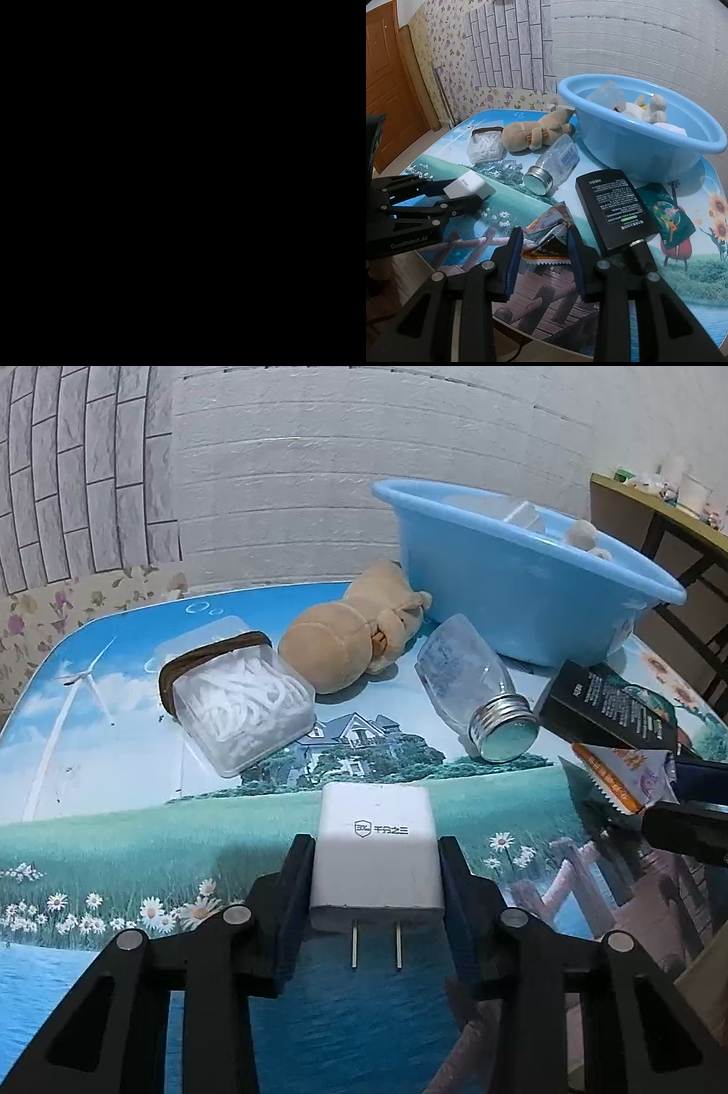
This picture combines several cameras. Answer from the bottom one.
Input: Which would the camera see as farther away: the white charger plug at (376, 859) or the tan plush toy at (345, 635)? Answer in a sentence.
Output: The tan plush toy lies farther out.
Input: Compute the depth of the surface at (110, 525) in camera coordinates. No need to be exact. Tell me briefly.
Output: Maybe 0.54m.
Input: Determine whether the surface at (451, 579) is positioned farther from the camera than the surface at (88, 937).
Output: yes
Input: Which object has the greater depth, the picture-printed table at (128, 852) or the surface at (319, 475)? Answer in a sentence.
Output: The surface at (319, 475) is the more distant one.
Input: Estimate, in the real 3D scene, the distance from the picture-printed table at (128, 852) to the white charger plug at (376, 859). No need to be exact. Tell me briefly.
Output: Straight line: 0.10m.
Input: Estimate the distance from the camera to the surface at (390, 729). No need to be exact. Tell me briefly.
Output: Close to 0.18m.
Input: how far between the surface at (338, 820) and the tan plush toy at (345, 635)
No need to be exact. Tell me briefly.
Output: About 0.09m apart.
